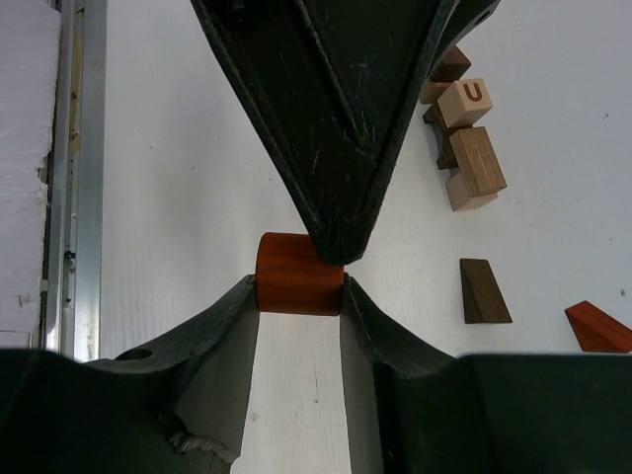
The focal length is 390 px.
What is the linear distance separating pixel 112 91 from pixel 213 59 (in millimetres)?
93

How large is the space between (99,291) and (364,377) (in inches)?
10.74

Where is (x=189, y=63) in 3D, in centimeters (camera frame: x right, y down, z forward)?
(-11.5, -16.2, 34.8)

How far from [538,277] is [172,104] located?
0.375 metres

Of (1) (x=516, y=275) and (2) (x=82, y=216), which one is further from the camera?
(1) (x=516, y=275)

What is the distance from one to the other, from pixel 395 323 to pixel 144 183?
276 mm

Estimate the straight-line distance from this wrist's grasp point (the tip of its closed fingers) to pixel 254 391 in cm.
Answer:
17.6

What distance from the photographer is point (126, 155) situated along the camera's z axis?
31.5 centimetres

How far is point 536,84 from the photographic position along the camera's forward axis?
0.433m

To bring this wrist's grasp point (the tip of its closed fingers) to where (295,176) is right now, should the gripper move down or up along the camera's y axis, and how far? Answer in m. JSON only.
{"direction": "up", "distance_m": 0.035}

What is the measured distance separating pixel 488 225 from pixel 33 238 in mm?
386

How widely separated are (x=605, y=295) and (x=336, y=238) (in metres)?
0.395

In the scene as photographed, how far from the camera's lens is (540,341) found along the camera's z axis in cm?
35.4

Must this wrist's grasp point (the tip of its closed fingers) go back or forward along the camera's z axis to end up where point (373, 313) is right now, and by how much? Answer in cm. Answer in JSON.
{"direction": "back", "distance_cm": 4.6}

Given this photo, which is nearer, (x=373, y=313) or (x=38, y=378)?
(x=38, y=378)

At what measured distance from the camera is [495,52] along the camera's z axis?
43.2cm

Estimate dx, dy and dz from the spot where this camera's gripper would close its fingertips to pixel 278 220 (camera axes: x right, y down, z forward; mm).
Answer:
(-25, -35, 180)

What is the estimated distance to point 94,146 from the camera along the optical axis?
0.314 metres

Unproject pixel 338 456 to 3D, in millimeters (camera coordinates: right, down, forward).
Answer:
(17, 163, 292)

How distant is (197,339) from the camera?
8.5 centimetres

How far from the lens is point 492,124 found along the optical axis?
405 mm

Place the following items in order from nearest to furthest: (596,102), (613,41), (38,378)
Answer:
1. (38,378)
2. (596,102)
3. (613,41)

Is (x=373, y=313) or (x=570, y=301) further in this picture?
(x=570, y=301)

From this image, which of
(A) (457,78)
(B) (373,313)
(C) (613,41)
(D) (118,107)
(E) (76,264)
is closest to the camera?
(B) (373,313)

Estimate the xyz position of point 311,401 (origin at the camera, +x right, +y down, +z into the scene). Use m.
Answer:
(-0.004, 0.123, 0.298)

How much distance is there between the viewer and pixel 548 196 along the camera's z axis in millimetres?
398

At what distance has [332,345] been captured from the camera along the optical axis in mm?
312
